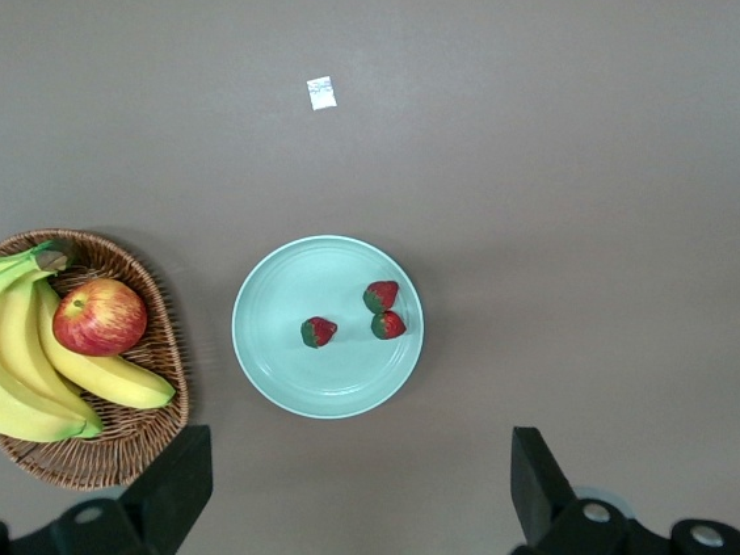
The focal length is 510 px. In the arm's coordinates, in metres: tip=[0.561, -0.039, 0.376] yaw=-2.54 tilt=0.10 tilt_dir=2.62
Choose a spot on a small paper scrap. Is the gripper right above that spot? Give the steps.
Small paper scrap: pixel (320, 91)
Where the gripper would land: (368, 243)
Gap right in the picture ≈ -0.044 m
Gap up in the picture ≈ 0.153 m
Picture right, in the arm's axes = (cos(yaw), sin(yaw)) = (cos(-2.54), sin(-2.54)) = (-0.824, -0.566)
Picture up, in the arm's axes = (-sin(yaw), cos(yaw)) = (0.566, -0.824)
Move = gap right × picture right + gap up × picture up = -0.044 × (-0.824, -0.566) + 0.153 × (0.566, -0.824) = (0.123, -0.101) m
New position = tip + move = (0.561, -0.039) + (0.123, -0.101) = (0.684, -0.140) m
Length of the move = √(0.123² + (-0.101)²) = 0.159 m
Lined up (within 0.02 m)? 0.159 ≥ 0.02, so no
